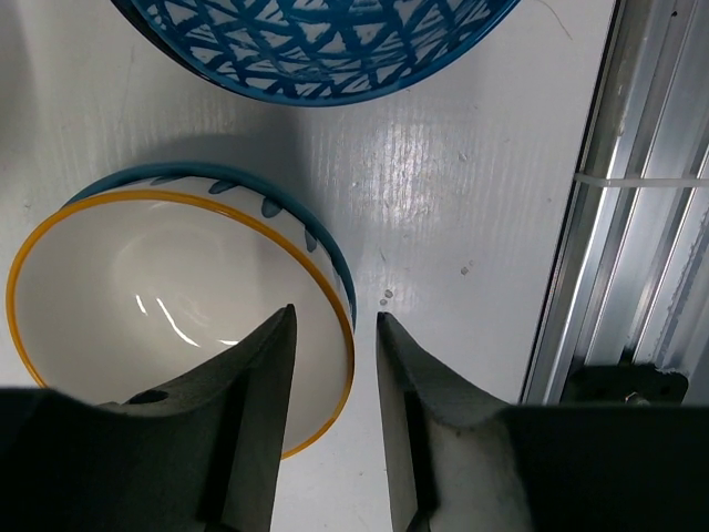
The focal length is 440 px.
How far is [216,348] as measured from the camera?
0.20 meters

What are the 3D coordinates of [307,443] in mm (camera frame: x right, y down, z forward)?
(-16, 62, 153)

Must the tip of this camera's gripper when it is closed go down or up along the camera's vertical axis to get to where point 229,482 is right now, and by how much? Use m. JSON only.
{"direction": "down", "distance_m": 0.019}

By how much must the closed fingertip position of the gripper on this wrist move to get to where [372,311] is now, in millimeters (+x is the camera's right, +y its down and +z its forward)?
(16, 4, 67)

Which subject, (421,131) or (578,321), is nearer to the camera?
(421,131)

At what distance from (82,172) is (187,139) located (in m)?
0.04

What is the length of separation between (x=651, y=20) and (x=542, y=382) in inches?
7.14

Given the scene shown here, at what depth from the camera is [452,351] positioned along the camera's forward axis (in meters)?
0.23

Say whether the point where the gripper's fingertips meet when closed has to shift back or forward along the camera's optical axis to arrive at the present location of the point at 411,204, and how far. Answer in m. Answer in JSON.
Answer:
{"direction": "forward", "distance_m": 0.047}

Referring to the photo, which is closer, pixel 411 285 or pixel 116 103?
pixel 116 103

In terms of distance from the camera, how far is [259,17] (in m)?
0.13

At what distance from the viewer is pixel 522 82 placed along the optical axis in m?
0.18

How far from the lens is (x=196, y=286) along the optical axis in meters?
0.19

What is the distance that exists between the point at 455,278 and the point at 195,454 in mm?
173

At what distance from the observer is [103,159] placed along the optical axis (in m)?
0.17

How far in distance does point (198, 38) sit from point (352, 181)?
8.9 cm

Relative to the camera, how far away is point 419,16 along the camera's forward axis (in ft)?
0.41

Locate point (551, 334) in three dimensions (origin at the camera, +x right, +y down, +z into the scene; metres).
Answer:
(0.107, 0.035, 0.234)

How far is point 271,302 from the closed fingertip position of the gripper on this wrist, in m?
0.05

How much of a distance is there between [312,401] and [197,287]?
73mm

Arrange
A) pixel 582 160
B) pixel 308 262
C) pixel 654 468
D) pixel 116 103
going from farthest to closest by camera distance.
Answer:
pixel 582 160, pixel 116 103, pixel 308 262, pixel 654 468

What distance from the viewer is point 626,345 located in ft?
0.79

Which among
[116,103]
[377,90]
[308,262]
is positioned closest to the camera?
[377,90]

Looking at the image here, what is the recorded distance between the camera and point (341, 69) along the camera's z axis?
0.12 m

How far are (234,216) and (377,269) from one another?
0.10 m

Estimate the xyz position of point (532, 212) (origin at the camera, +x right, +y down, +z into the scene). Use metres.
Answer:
(0.085, -0.027, 0.205)

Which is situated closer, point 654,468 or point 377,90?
point 654,468
